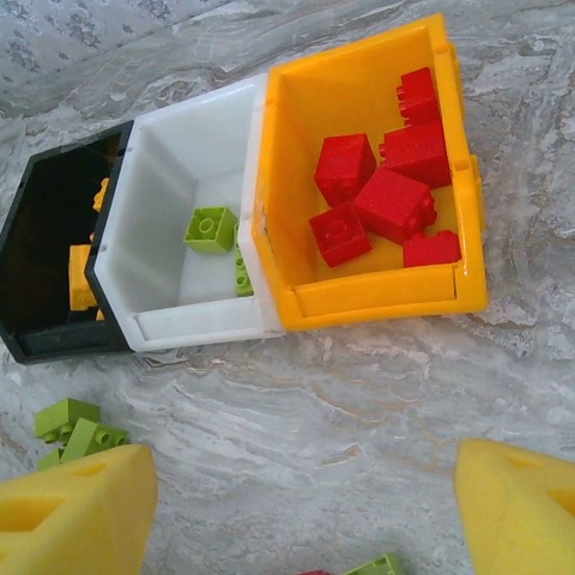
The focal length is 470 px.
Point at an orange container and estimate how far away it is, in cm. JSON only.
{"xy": [339, 90], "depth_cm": 33.0}
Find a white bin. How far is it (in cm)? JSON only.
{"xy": [191, 158], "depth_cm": 40.0}
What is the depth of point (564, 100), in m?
0.32
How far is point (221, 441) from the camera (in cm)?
31.0
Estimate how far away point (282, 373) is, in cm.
31.3
